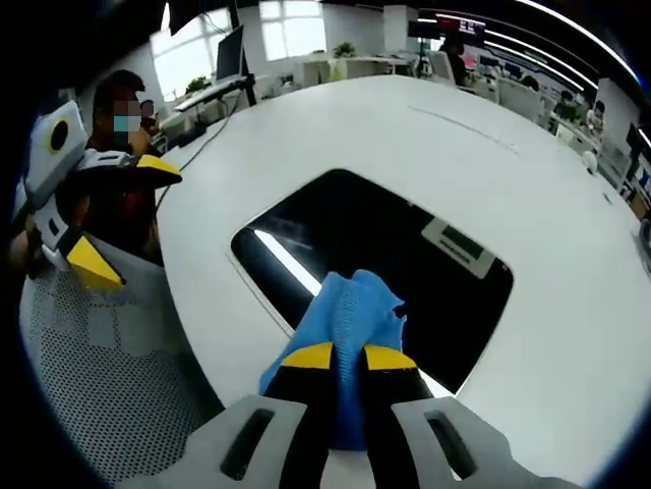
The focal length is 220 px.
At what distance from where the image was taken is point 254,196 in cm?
24.1

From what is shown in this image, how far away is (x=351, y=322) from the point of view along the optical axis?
0.109m

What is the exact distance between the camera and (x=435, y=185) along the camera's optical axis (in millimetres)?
226

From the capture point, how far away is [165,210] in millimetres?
259

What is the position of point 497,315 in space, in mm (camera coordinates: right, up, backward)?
(124, -51, -126)

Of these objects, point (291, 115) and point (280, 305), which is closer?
point (280, 305)

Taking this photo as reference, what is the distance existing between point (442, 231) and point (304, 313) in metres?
0.138

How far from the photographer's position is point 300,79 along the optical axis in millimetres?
3416

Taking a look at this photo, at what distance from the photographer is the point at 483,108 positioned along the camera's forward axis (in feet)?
1.651

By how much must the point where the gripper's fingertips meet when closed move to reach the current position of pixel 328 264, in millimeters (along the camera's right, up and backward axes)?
(-19, 44, -42)

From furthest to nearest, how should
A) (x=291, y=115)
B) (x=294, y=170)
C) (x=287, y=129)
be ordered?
(x=291, y=115), (x=287, y=129), (x=294, y=170)

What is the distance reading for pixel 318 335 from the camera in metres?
0.121

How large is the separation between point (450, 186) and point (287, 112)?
43.6cm

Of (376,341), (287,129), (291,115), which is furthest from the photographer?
(291,115)

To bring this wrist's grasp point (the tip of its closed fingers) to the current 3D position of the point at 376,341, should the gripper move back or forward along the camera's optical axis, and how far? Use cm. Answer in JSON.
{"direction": "back", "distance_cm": 1.8}

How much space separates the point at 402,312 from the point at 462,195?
0.165 metres

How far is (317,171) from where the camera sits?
25.8 centimetres

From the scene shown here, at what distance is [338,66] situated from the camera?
8.990 ft

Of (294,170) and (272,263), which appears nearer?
(272,263)

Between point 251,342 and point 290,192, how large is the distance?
165 millimetres

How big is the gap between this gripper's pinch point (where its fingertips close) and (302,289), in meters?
0.054

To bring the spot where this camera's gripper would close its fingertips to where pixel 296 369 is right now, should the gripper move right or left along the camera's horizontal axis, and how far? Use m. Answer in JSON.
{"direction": "left", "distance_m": 0.028}

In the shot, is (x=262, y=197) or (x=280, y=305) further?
(x=262, y=197)

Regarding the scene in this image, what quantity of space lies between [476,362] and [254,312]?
0.551 ft

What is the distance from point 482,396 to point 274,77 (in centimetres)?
516.6

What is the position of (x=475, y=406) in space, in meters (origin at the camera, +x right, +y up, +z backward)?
(0.094, -0.107, -0.094)

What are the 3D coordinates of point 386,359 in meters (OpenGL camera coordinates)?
(0.022, -0.049, -0.086)
